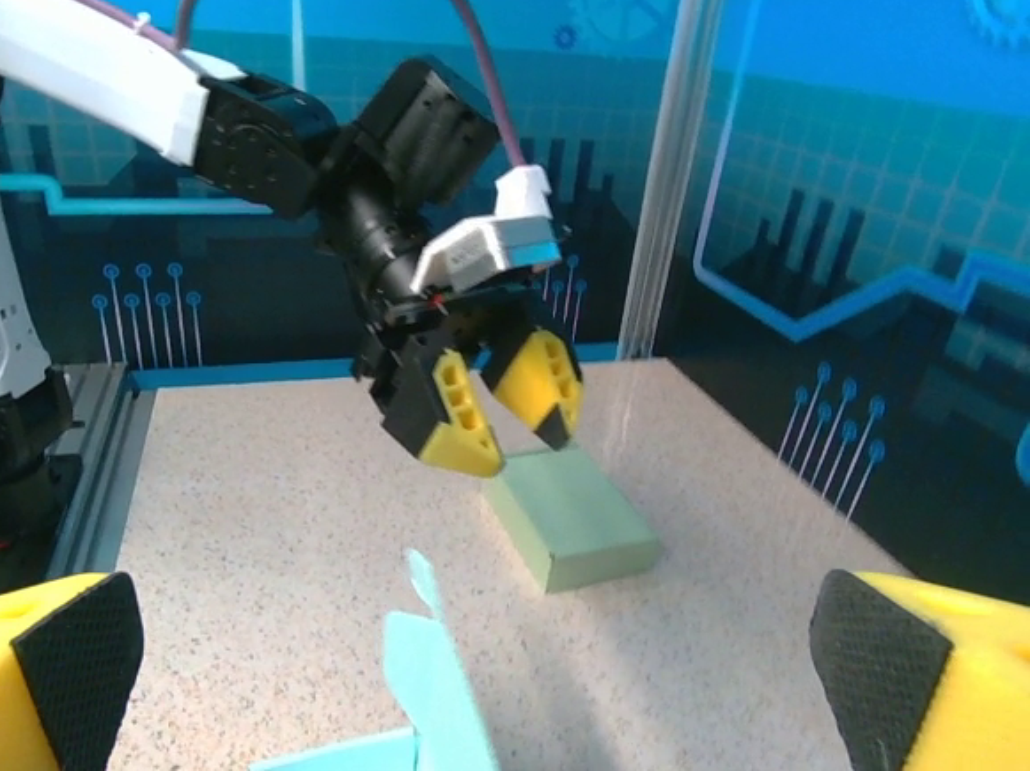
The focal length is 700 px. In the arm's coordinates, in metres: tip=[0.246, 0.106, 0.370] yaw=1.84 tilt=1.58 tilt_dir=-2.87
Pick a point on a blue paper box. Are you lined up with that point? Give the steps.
Blue paper box: at (445, 739)
Going straight down, the gripper lands: below the image
Gap right in the image ~ 0.010 m
Gap up in the image ~ 0.171 m
Image right, in the arm's axes = (cos(yaw), sin(yaw)) = (cos(1.84), sin(1.84)) = (-0.266, 0.964)
Image up, in the arm's axes = (-sin(yaw), cos(yaw)) = (-0.964, -0.266)
Move = gap right * image right + gap up * image up = 0.010 * (-0.266, 0.964) + 0.171 * (-0.964, -0.266) = (-0.168, -0.036) m
Goal = tip + move = (0.246, 0.106) + (-0.168, -0.036) = (0.078, 0.070) m
Length of the move = sqrt((-0.168)**2 + (-0.036)**2) = 0.172 m
Lined up (within 0.02 m)? 0.172 >= 0.02, so no
